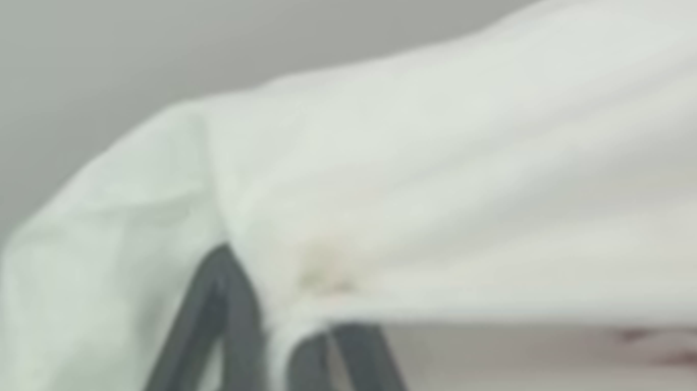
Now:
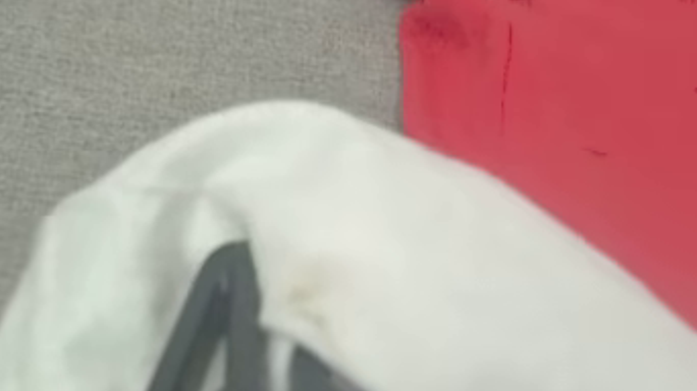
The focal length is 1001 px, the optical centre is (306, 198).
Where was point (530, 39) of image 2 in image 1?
out of view
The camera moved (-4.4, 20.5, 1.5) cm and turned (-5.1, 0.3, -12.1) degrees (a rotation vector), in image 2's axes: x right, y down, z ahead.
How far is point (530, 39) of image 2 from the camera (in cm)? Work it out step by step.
Match in image 1: out of view, so can't triangulate
Estimated depth ≈ 29.8 cm
